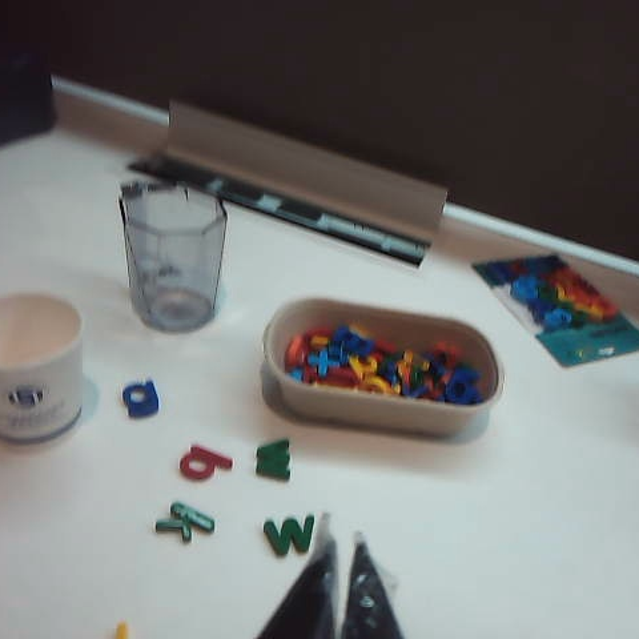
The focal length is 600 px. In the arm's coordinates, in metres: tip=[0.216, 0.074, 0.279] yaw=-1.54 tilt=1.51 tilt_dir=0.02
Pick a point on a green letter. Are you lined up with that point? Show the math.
Green letter: pixel (286, 534)
Going straight down, the gripper lands: below the image
Offset right in the image ≈ -0.021 m
Offset up in the image ≈ 0.179 m
Image right, in the arm's axes = (cos(yaw), sin(yaw)) = (cos(-1.54), sin(-1.54)) = (0.031, -1.000)
Image up, in the arm's axes = (-sin(yaw), cos(yaw)) = (1.000, 0.031)
Move = offset right × image right + offset up × image up = -0.021 × (0.031, -1.000) + 0.179 × (1.000, 0.031) = (0.178, 0.027) m
Target = tip + move = (0.216, 0.074) + (0.178, 0.027) = (0.394, 0.101) m
Length of the move = √(0.178² + 0.027²) = 0.180 m
Lined up (within 0.02 m)? 0.180 ≥ 0.02, so no
